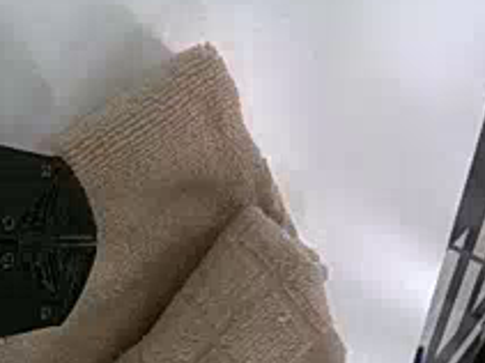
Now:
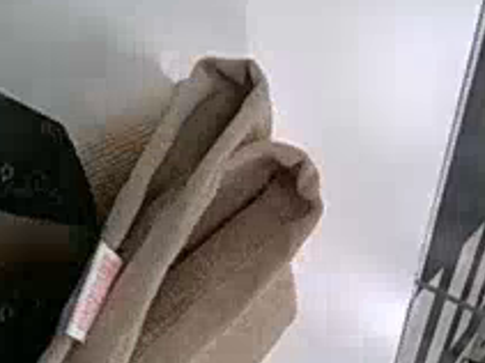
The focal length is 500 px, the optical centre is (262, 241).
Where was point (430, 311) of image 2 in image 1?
[454, 272]
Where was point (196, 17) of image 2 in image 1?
out of view
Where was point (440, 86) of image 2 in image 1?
out of view
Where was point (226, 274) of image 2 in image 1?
moved
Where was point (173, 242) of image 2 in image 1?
moved
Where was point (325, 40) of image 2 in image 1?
out of view
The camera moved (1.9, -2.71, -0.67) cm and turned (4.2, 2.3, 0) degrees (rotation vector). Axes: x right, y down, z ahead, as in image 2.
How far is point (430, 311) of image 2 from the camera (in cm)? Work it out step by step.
In image 1: (454, 272)
Lens distortion: small
With the camera's turn undone = (454, 272) rotated by (-4.2, -2.3, 0) degrees = (433, 308)
Shift in x = 433 - 430 = 3 px, too small to triangulate
Depth by eye ~ 449.6 cm
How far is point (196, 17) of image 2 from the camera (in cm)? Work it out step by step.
In image 1: out of view, so can't triangulate
Depth by eye ~ 21.7 cm
